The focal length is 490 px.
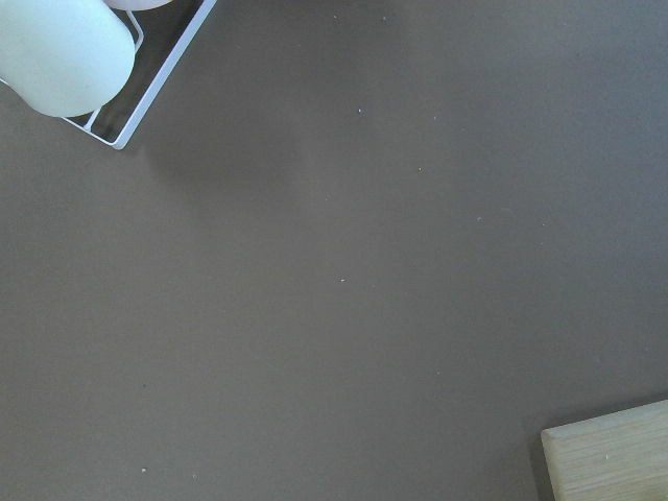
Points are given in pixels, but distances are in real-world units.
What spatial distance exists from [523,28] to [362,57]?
13.1cm

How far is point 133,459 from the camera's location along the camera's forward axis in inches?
14.22

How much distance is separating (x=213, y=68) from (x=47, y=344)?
0.245m

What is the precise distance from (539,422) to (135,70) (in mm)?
409

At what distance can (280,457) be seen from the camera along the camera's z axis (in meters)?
0.365

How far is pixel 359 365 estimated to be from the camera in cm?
37.0

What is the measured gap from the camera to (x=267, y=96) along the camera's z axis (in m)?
0.377

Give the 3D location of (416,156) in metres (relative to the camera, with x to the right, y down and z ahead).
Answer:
(0.064, -0.076, 0.378)

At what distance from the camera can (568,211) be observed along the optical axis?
14.96 inches

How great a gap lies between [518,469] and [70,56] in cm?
40.5

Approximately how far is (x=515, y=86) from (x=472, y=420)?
0.262 m

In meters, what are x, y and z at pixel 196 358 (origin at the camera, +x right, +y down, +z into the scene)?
(-0.104, 0.079, 0.366)

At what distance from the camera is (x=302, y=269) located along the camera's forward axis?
37.2 cm

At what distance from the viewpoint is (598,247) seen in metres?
0.379

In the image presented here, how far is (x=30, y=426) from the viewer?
0.360 meters

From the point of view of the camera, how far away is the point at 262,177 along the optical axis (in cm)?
37.4

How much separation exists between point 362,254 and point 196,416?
0.574ft

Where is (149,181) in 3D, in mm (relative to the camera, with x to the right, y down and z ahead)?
(-141, -55, 371)
